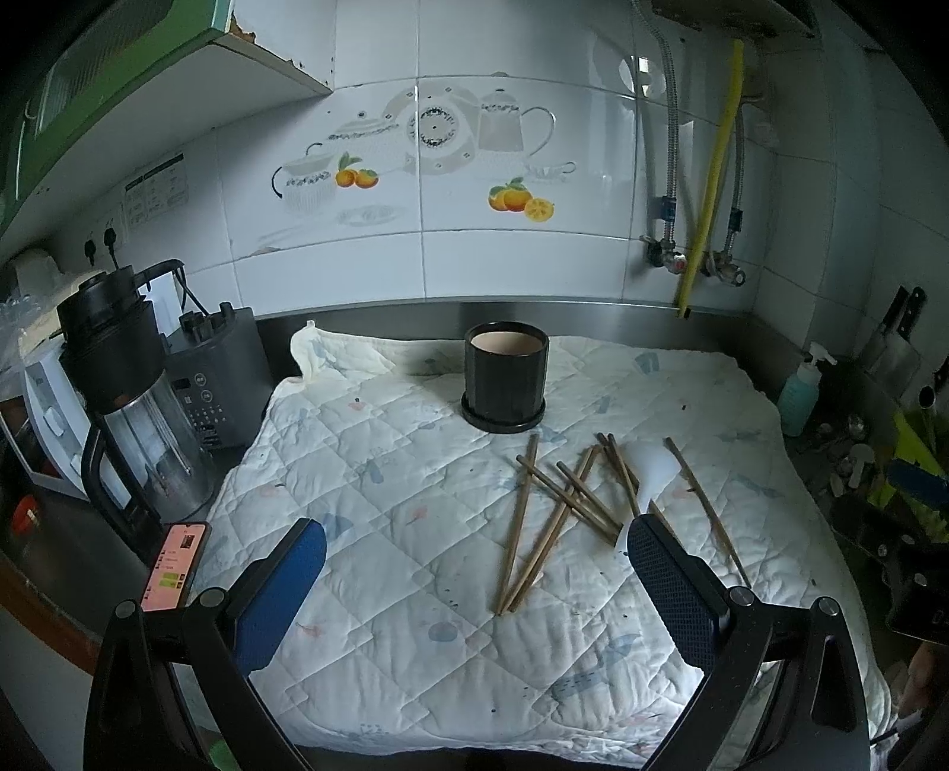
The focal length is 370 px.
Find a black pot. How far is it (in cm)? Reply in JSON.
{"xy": [496, 370], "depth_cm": 41.9}
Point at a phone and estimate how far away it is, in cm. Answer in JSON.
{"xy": [179, 544], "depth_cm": 28.9}
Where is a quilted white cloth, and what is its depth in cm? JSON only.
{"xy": [397, 654], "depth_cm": 24.0}
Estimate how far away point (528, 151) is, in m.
0.43
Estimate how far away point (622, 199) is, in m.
0.47
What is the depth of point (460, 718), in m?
0.20
